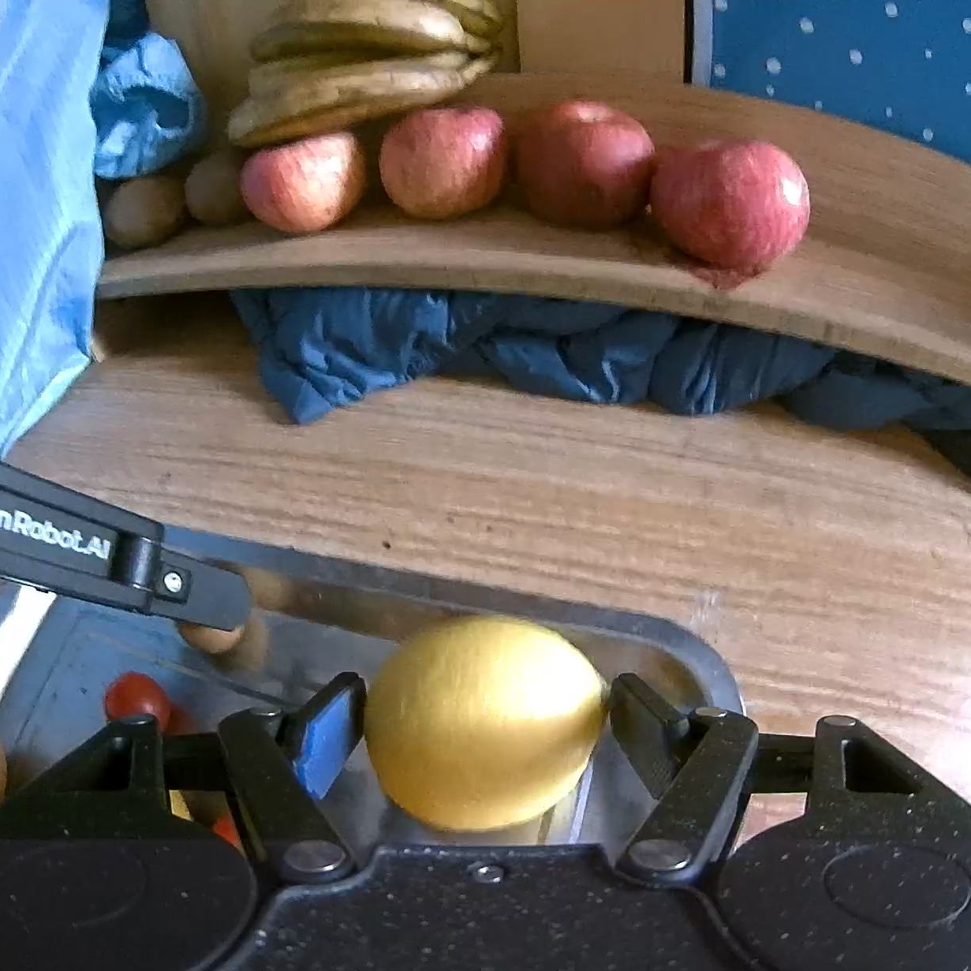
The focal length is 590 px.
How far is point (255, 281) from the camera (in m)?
0.263
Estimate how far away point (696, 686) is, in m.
0.173
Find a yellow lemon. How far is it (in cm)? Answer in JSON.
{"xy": [483, 721], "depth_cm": 11.4}
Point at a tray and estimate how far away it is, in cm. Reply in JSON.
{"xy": [45, 656], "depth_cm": 21.0}
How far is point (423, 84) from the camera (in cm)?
20.6
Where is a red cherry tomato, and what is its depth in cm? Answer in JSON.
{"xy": [132, 696], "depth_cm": 17.6}
